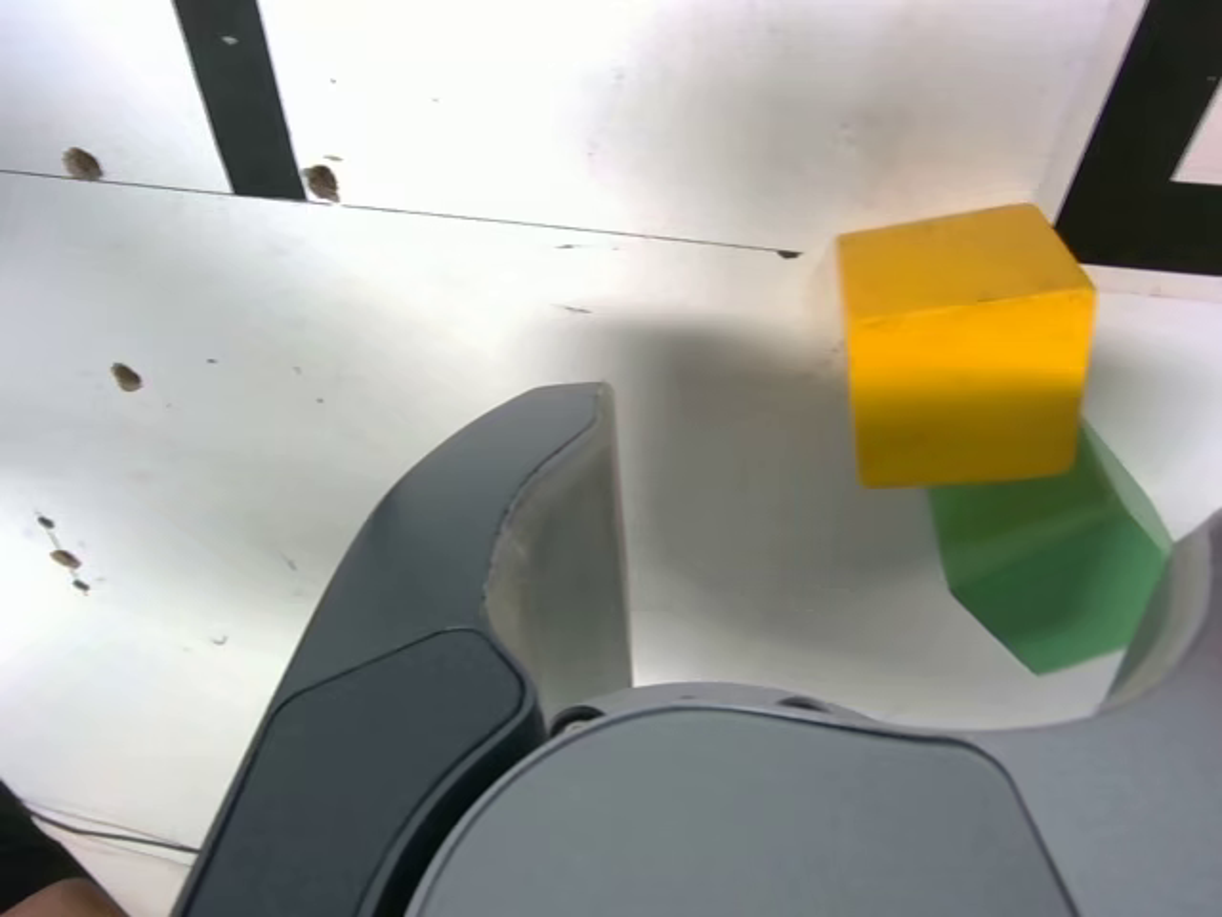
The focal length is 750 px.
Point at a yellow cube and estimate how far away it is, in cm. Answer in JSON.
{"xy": [969, 306], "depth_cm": 12.7}
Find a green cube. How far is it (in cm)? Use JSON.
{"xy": [1054, 562], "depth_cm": 14.6}
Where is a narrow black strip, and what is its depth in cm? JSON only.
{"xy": [256, 119], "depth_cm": 17.0}
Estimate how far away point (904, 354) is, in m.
0.134
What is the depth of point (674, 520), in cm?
22.5
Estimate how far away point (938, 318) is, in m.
0.129
